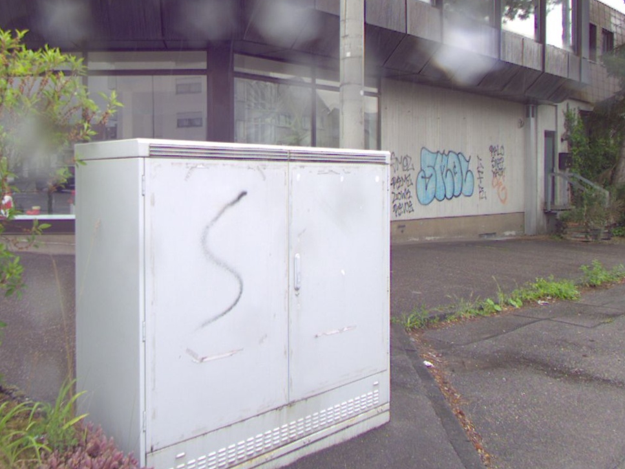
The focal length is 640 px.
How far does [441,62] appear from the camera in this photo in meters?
13.3

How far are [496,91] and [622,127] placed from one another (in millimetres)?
6145

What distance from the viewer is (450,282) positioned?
365 inches

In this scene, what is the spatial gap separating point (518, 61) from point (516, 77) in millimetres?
734

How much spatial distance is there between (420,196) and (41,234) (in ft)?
42.7

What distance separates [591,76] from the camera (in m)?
18.7

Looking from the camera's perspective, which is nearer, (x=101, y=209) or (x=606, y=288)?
(x=101, y=209)

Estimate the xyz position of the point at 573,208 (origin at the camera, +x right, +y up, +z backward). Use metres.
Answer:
(6.69, 0.71, -18.38)

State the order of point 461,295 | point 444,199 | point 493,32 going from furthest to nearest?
point 444,199 → point 493,32 → point 461,295

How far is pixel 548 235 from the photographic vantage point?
60.1 feet

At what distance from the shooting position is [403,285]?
28.6 feet

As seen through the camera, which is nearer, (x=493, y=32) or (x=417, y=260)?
(x=417, y=260)

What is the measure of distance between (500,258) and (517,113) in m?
7.74

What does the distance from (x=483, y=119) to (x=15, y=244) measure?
625 inches

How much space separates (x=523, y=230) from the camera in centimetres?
1916

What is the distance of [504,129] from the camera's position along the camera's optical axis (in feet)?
59.2

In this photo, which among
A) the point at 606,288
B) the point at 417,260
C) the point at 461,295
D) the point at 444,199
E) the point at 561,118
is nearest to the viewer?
the point at 461,295

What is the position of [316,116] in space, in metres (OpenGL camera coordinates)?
(0.05, 2.59, -14.68)

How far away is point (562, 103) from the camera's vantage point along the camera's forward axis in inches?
801

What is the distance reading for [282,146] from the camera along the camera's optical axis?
10.2 feet

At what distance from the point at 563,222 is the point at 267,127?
1050cm

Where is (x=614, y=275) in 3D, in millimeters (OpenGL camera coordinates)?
(4652, -581, -11238)

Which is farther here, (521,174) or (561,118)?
(561,118)
